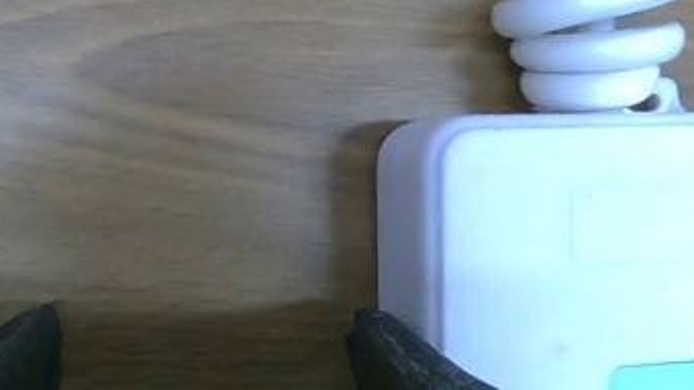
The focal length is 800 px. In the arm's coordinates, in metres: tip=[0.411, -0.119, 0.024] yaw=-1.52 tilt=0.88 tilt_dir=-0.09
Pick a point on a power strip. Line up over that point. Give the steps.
Power strip: at (611, 252)
Where the gripper would land: (202, 320)
Error right in the picture ~ 0.067 m
Error up in the picture ~ 0.014 m
Picture right, in the arm's axes = (cos(yaw), sin(yaw)) = (cos(-1.52), sin(-1.52)) = (0.051, -0.999)
Picture up, in the arm's axes = (-sin(yaw), cos(yaw)) = (0.999, 0.051)
Move = error right * picture right + error up * picture up = 0.067 * (0.051, -0.999) + 0.014 * (0.999, 0.051) = (0.017, -0.066) m
Goal = tip + move = (0.411, -0.119) + (0.017, -0.066) = (0.428, -0.185) m
Length of the move = sqrt(0.017**2 + (-0.066)**2) = 0.068 m
Lined up to begin with (within 0.02 m)? 0.068 >= 0.02, so no
